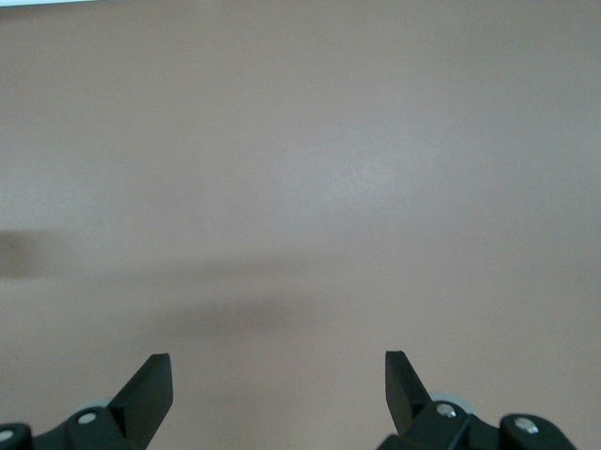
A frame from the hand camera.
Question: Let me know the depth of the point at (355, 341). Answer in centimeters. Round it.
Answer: 60 cm, roughly.

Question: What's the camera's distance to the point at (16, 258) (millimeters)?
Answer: 593 mm from the camera.

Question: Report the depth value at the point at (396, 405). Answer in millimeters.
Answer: Close to 134 mm.

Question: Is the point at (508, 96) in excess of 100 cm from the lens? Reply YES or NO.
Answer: NO.

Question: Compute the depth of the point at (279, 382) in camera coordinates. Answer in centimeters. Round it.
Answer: It's about 60 cm away.

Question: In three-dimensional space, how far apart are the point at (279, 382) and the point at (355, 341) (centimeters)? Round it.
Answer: They're about 14 cm apart.

